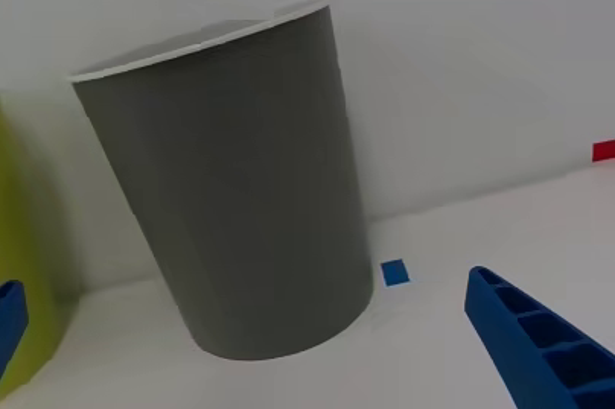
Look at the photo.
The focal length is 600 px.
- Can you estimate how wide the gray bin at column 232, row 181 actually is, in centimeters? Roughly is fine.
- 16 cm
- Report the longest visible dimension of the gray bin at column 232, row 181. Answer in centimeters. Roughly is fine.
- 29 cm
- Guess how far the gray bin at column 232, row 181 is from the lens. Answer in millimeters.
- 381 mm
